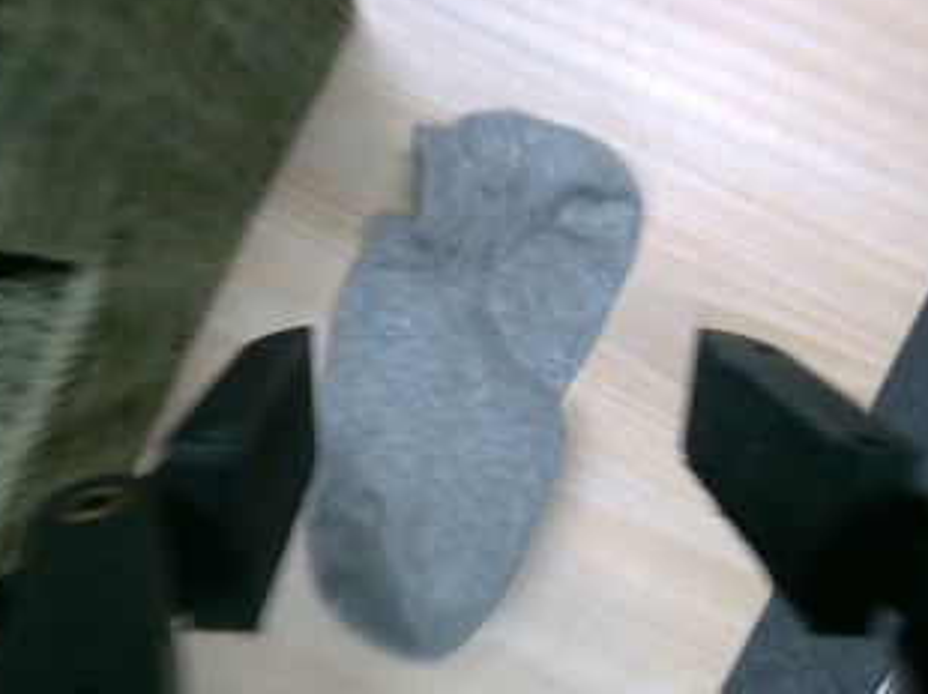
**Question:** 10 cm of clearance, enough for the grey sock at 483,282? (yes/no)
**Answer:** yes

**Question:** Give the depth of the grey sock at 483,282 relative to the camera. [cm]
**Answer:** ~19.0 cm

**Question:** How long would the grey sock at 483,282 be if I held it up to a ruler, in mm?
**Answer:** ~156 mm

